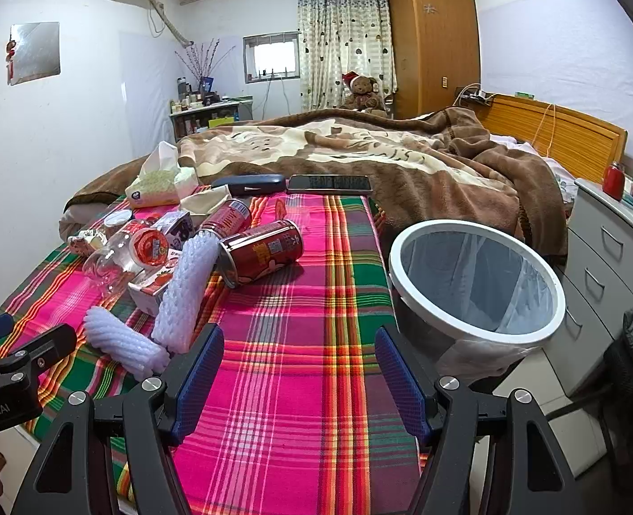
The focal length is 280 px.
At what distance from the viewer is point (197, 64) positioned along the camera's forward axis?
2101 millimetres

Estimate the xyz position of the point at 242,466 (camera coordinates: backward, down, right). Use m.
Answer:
(-0.128, 0.127, -0.042)

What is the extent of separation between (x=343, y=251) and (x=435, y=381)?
0.254m

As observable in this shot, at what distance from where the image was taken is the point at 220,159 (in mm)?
943

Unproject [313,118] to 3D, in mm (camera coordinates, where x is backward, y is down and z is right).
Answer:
(-1529, -846, -7)

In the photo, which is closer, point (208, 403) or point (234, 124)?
point (208, 403)

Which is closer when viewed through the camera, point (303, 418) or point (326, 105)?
point (303, 418)

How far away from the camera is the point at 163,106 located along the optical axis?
1.910 metres

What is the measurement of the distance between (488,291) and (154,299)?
17.87 inches

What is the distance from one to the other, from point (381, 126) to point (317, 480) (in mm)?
1652

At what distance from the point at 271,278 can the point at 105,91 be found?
1987mm

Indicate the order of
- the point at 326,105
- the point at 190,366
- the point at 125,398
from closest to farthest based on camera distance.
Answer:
the point at 125,398 < the point at 190,366 < the point at 326,105

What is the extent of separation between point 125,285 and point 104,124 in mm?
1800

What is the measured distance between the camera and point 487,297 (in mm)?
384

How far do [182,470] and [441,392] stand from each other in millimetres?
158

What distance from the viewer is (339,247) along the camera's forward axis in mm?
334

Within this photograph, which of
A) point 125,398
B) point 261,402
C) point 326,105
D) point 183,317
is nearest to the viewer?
point 125,398

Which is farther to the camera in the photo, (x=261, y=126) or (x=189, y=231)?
(x=261, y=126)

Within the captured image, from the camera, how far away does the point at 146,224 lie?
297mm

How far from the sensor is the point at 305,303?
25.4 cm

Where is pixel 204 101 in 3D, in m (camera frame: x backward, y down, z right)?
(-2.153, -1.484, -1.028)

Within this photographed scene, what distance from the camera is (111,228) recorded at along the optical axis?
29.6 cm

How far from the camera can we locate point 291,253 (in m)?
0.278
